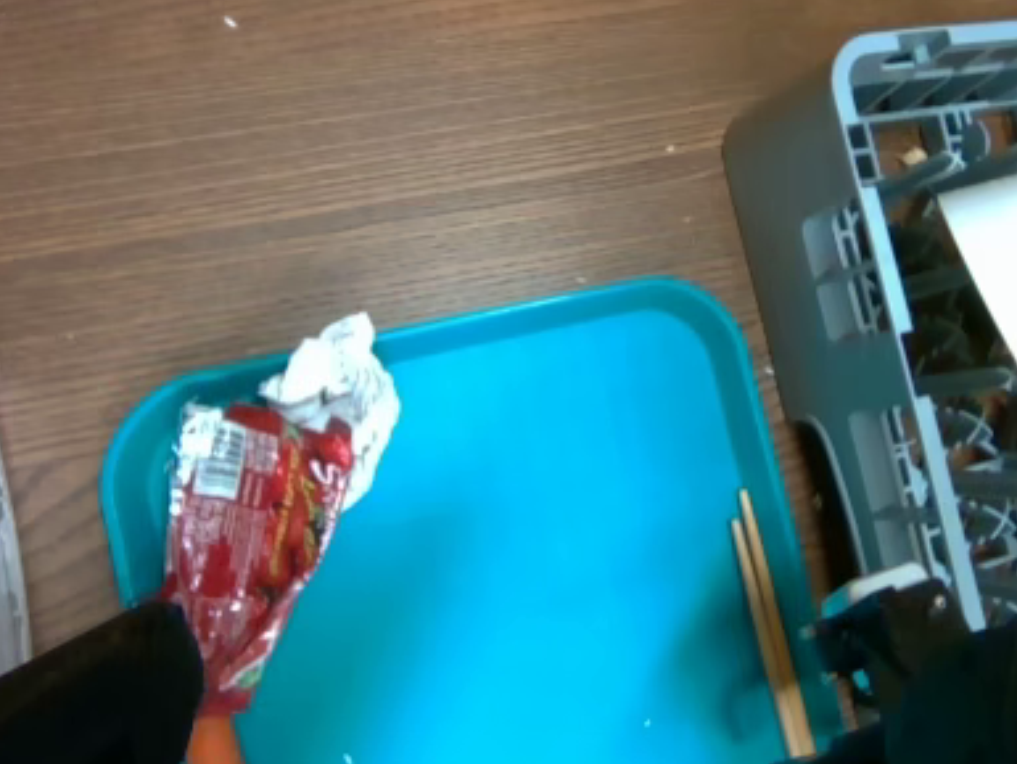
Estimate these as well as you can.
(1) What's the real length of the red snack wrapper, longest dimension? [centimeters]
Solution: 12.4 centimeters.
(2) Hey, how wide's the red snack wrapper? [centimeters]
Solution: 5.9 centimeters.
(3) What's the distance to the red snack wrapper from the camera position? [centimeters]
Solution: 35.4 centimeters.
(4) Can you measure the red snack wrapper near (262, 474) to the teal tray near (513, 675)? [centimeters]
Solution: 15.0 centimeters.
